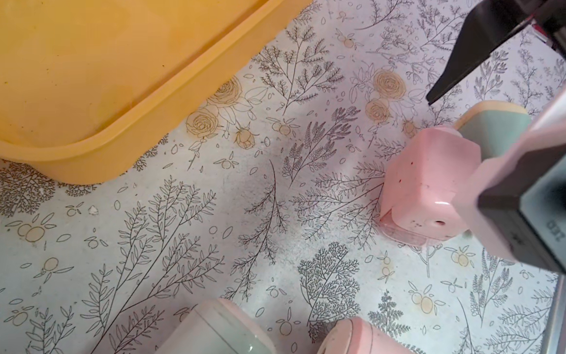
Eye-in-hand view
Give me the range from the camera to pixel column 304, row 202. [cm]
27.4

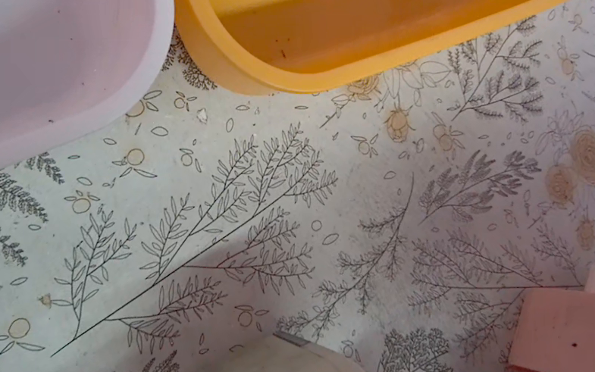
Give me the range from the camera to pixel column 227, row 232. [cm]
26.5

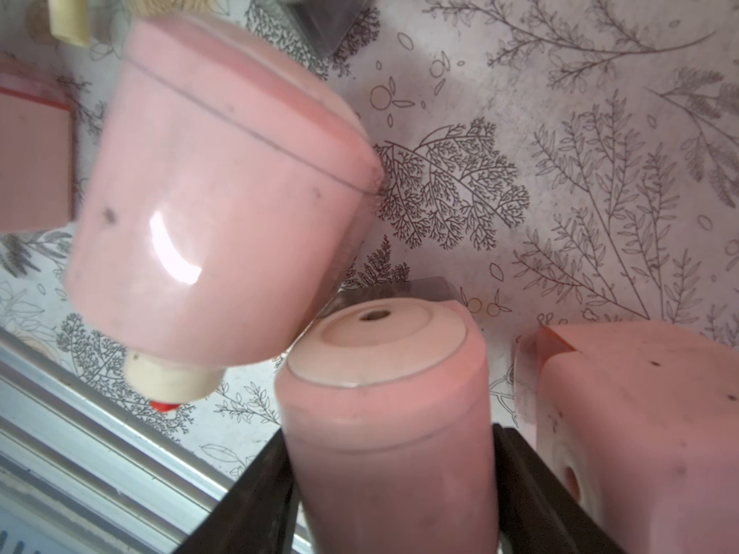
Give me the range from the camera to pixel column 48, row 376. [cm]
18.0

